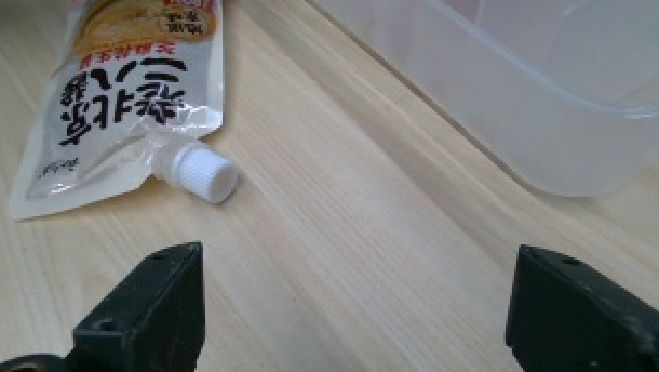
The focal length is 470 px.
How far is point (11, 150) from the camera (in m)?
0.211
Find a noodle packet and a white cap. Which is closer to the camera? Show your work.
Noodle packet: pixel (130, 104), depth: about 20.0 cm
White cap: pixel (195, 169), depth: about 17.5 cm
Depths: 17.5 < 20.0
Closer to the camera: white cap
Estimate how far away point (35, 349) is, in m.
0.159
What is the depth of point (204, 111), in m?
0.204
